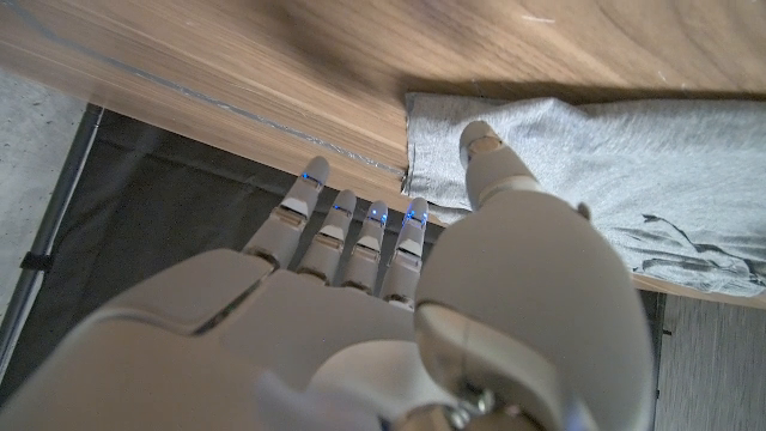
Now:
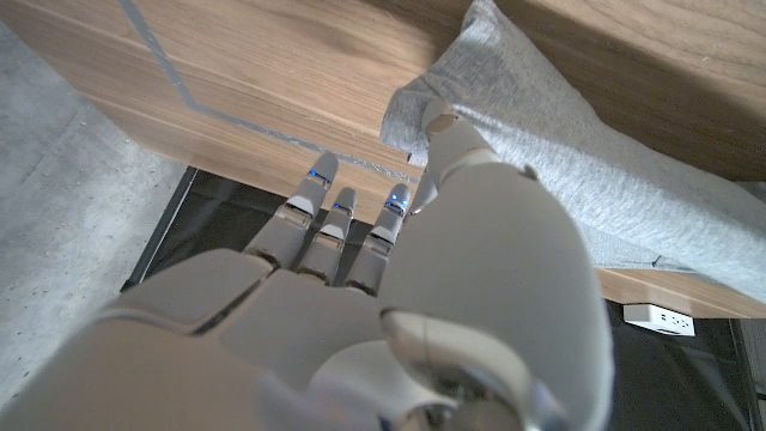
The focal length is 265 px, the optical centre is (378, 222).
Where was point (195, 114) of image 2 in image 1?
[63, 48]
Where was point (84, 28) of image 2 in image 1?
out of view
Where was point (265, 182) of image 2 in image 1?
[199, 136]
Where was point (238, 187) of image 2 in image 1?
[166, 136]
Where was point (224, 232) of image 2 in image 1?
[158, 193]
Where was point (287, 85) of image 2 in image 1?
[191, 40]
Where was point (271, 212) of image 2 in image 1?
[212, 170]
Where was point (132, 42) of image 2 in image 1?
out of view
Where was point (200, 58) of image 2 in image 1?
out of view
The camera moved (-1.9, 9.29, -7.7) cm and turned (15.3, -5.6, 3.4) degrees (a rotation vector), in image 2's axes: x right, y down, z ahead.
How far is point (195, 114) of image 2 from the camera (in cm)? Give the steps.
Match in image 1: (63, 48)
Lens distortion: small, but non-square pixels can throw off triangulation
Depth by eye ≈ 42.4 cm
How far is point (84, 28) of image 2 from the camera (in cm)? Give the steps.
Match in image 1: out of view, so can't triangulate
Depth by eye ≈ 31.9 cm
